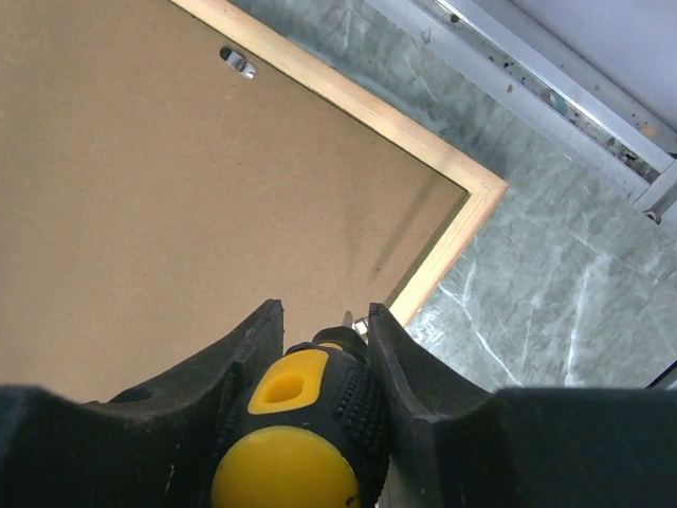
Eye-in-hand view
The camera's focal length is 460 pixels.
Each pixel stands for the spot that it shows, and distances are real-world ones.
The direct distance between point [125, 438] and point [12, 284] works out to 0.352 m.
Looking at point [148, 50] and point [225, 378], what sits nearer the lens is point [225, 378].
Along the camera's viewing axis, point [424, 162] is 0.252 m out.
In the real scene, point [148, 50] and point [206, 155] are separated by 0.068 m, point to point.
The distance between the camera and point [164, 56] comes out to 0.265 m.
